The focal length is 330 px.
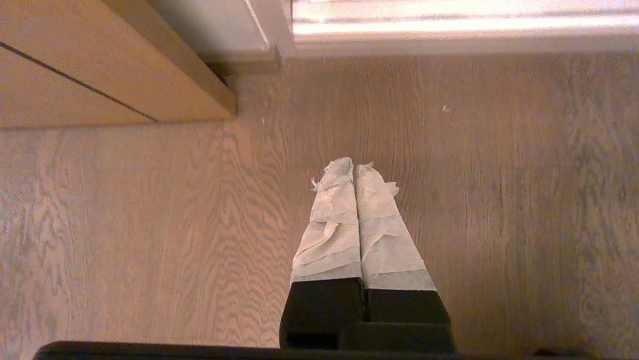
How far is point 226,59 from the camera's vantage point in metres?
0.62

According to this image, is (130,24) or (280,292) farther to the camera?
(280,292)

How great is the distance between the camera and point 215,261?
643mm

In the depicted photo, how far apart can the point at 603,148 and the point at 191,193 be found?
806mm

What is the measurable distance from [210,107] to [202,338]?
443 mm

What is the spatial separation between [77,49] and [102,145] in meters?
0.38

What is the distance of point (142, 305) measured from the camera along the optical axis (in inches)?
25.65

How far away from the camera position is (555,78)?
2.073ft

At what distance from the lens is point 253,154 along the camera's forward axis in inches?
25.84

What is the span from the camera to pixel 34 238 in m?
0.68

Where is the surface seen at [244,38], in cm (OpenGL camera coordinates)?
(-13.1, 25.4, -57.0)

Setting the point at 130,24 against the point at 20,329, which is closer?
the point at 130,24

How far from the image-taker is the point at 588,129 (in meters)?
0.62

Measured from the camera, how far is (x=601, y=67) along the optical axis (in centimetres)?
62.8

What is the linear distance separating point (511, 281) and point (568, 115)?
33.8 cm

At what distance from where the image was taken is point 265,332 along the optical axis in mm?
628

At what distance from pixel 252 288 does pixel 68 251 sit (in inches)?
15.67

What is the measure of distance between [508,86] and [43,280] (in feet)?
3.37

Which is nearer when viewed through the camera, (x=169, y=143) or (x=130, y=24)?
(x=130, y=24)

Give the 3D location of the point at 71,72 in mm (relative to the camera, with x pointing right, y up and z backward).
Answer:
(-319, 143, -416)

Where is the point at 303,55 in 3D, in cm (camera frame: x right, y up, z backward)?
(-3.2, 26.2, -66.6)
